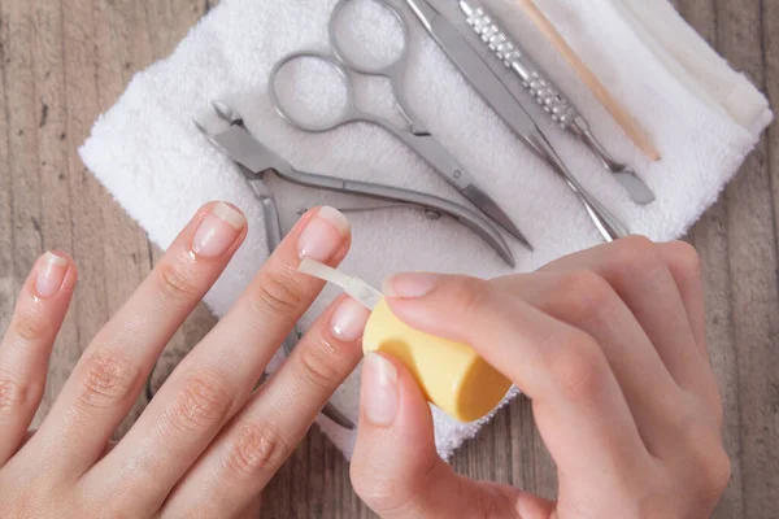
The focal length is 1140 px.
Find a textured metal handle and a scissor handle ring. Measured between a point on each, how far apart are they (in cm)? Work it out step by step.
Textured metal handle: at (522, 66), depth ~ 34.8 cm
Scissor handle ring: at (295, 120), depth ~ 34.8 cm
Gap in the image plane ~ 7.1 cm
Depth gap = 34.8 - 34.8 = 0.0 cm
Straight-line distance = sqrt(gap in the image plane**2 + depth gap**2) = sqrt(7.1**2 + 0.0**2) = 7.1 cm
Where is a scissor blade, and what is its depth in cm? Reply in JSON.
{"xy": [461, 181], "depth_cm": 34.2}
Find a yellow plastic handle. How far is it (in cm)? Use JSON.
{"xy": [438, 366], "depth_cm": 24.6}
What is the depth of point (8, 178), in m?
0.349
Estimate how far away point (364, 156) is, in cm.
35.0
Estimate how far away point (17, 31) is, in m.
0.352
